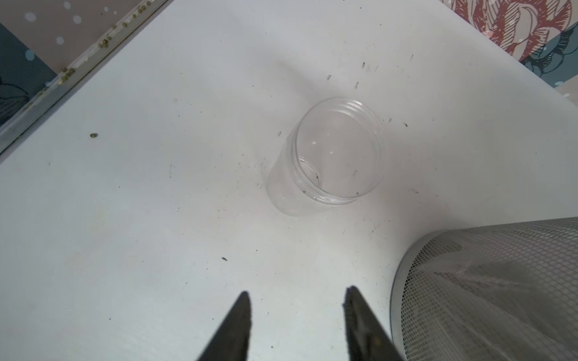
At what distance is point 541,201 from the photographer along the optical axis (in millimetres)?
322

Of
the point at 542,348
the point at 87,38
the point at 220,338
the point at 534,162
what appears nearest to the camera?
the point at 220,338

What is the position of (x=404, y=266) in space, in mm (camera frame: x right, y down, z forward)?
(129, 89, 244)

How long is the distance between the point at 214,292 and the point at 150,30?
27.2 cm

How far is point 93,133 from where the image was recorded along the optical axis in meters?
0.21

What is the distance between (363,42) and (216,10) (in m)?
0.20

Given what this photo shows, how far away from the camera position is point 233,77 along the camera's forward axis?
257mm

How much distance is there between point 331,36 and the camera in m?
0.30

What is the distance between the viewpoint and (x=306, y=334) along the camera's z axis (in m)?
0.21

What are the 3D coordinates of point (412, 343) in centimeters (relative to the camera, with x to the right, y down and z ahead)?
(11.8, 14.5, 21.0)

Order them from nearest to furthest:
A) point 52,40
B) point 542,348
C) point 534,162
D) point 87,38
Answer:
point 542,348 → point 52,40 → point 87,38 → point 534,162

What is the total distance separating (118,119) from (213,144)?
0.09m

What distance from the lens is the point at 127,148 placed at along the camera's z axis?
0.22 metres

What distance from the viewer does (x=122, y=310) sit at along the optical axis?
0.620ft

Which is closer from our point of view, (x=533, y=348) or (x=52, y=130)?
(x=533, y=348)

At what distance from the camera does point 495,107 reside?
1.136ft

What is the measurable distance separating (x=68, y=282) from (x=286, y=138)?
226 mm

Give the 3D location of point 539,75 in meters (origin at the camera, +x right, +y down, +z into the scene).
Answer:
(0.495, -0.195, 0.417)

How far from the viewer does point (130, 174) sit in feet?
0.70

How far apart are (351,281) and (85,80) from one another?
0.33m

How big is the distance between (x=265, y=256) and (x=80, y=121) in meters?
0.21

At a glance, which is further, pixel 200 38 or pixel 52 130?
pixel 200 38
